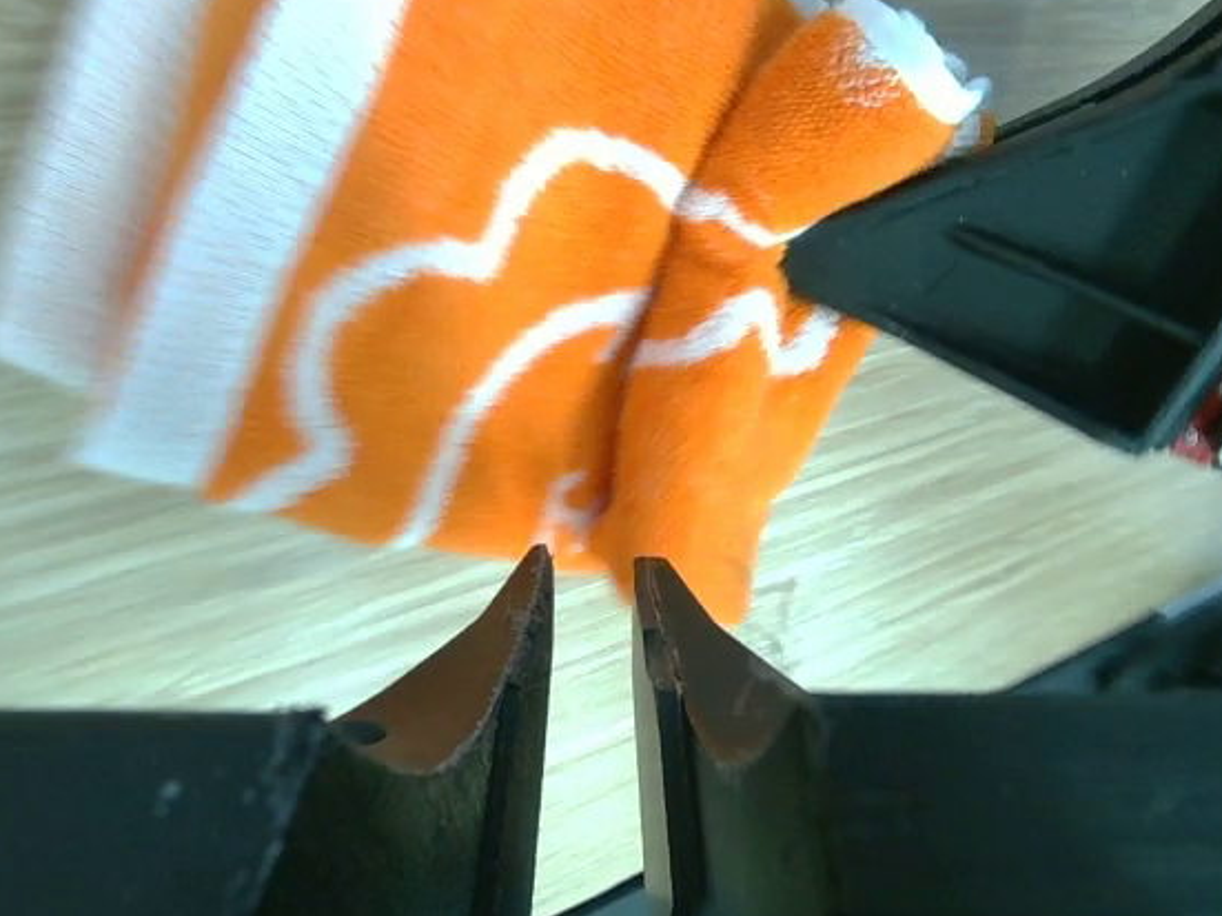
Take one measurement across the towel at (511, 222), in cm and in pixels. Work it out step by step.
True size ≈ 13.3 cm
Edge pixels: (43, 101), (790, 295)
Size in the image = √((790 - 43)² + (295 - 101)²) = 772 px
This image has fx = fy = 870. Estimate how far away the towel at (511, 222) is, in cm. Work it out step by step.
Depth = focal length · true size / size in the image = 870 · 13.3 / 772 = 15.0 cm
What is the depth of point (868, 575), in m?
0.281
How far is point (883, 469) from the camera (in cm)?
26.3
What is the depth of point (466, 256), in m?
0.159
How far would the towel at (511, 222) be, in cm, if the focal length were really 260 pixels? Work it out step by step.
Depth = focal length · true size / size in the image = 260 · 13.3 / 772 = 4.5 cm
